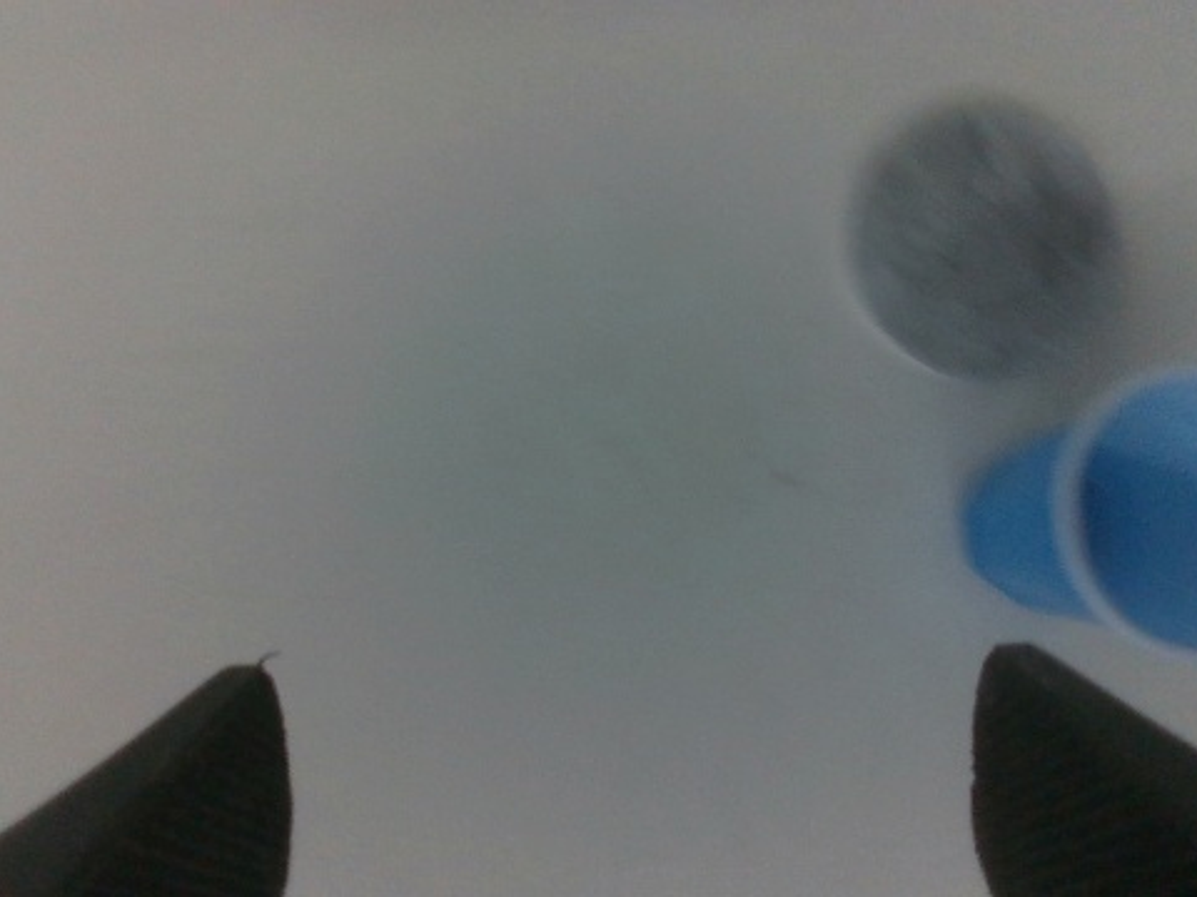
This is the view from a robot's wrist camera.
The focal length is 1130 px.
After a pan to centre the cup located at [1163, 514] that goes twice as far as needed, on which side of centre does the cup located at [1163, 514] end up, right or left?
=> left
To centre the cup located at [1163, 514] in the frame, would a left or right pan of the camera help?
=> right
